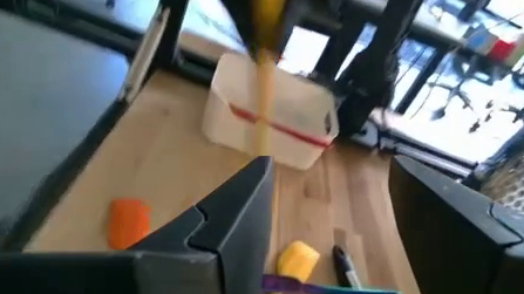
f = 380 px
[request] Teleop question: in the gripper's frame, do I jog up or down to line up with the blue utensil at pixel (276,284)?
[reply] Shift down.
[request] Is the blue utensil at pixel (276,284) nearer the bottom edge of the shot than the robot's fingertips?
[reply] Yes.
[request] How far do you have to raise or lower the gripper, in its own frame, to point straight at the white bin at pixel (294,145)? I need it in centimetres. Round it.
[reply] Move 19 centimetres down.
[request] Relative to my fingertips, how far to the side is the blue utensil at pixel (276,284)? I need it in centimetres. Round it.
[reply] Probably 4 centimetres left.
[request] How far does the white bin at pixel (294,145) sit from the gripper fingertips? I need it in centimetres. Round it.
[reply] About 43 centimetres straight-line.
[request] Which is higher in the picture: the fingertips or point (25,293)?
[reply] The fingertips are higher in the picture.
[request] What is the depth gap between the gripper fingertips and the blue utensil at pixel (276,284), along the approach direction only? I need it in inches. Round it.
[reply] 8 inches from the fingertips.
